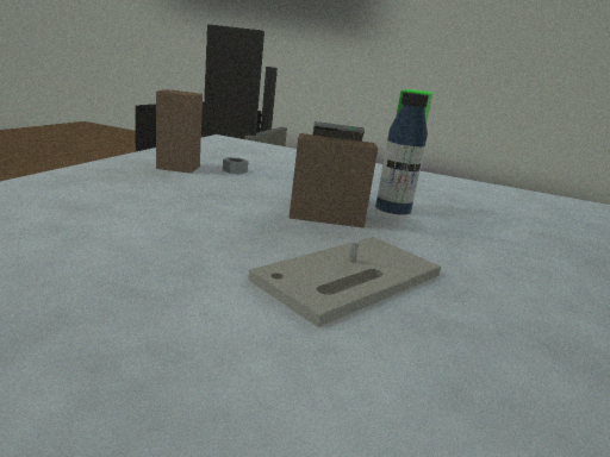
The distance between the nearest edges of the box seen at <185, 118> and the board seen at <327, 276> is 11.6 inches.
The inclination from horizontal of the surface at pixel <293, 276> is 0°.
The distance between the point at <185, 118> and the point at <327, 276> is 14.0 inches.
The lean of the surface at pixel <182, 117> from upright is 0°.
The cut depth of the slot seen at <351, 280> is 0.3 inches.
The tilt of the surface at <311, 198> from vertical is 0°.
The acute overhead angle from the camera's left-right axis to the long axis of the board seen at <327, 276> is 43°.
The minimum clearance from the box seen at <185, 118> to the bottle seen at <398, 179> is 10.0 inches.
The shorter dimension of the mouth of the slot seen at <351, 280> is 0.6 inches.
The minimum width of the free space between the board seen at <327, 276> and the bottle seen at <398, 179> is 4.8 inches.
